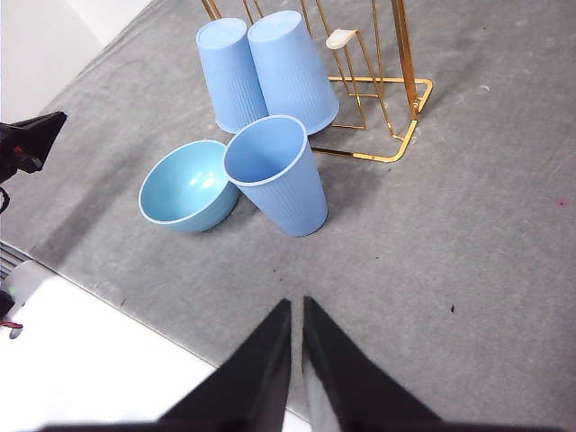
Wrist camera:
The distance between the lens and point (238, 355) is 8.7 centimetres.
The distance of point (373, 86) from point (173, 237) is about 31.5 centimetres.
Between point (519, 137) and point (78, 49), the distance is 146.9 centimetres.
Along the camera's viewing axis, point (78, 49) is 139.7 centimetres out.
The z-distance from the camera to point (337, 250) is 40.1 centimetres.
